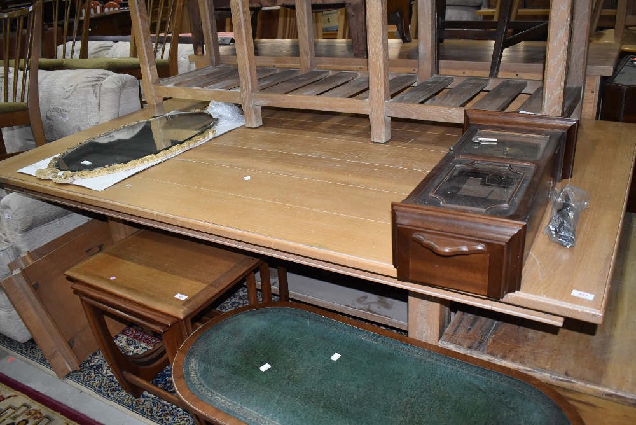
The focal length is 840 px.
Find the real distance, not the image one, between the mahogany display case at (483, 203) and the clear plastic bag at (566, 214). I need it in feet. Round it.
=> The clear plastic bag at (566, 214) lies at a distance from the mahogany display case at (483, 203) of about 1 ft.
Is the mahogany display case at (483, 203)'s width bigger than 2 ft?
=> no
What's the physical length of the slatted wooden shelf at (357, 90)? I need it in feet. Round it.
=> Tip to tip, the slatted wooden shelf at (357, 90) measures about 5 ft.
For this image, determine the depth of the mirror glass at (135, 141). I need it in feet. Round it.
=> The distance from the camera to the mirror glass at (135, 141) is 10 ft.
